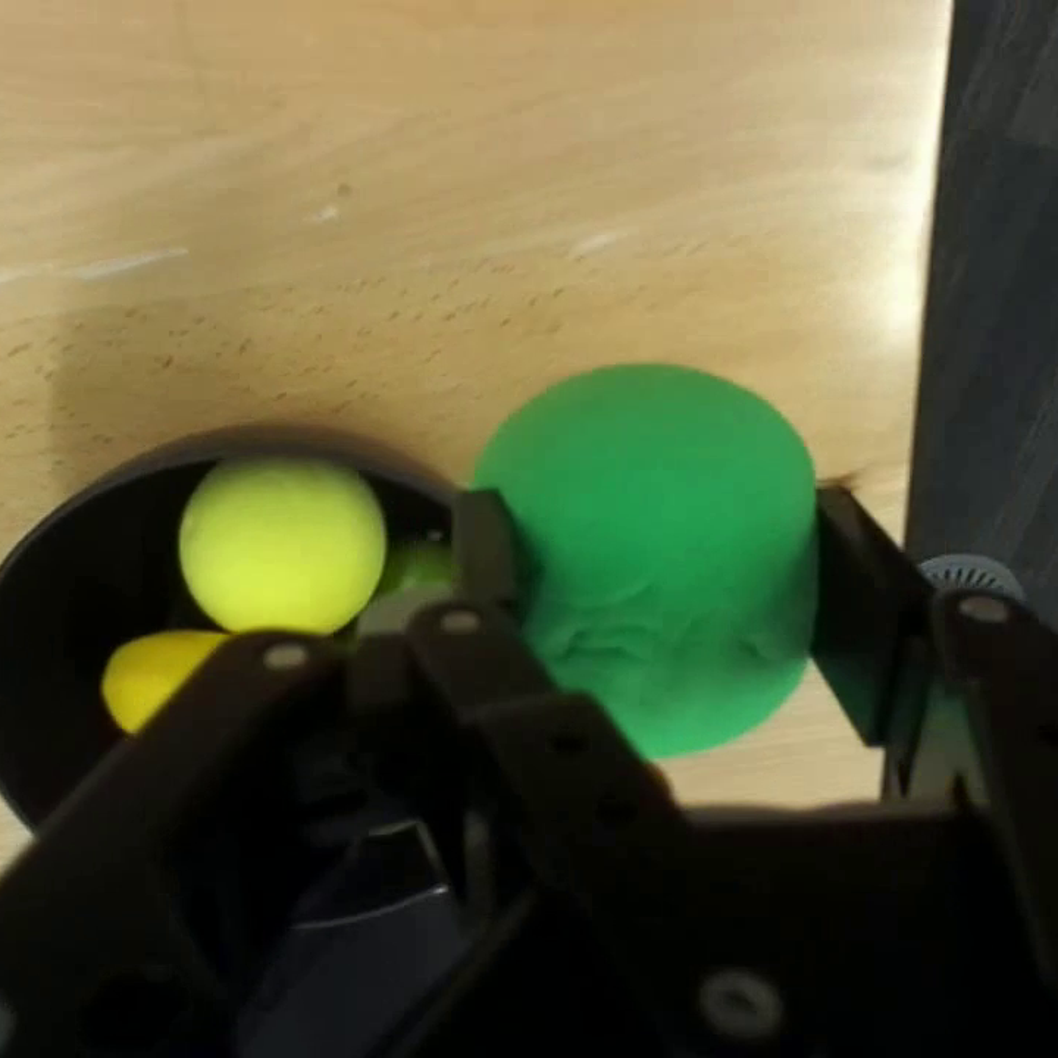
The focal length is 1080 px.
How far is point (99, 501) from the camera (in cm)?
32.3
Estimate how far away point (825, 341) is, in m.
0.363
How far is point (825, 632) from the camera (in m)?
0.154
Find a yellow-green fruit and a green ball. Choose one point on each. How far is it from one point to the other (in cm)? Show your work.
Yellow-green fruit: pixel (279, 531), depth ≈ 32.8 cm
Green ball: pixel (651, 475), depth ≈ 15.2 cm
Gap across the image ≈ 8.9 cm
Depth gap = 32.8 - 15.2 = 17.6 cm
Straight-line distance = √(gap across the image² + depth gap²) = √(8.9² + 17.6²) = 19.7 cm
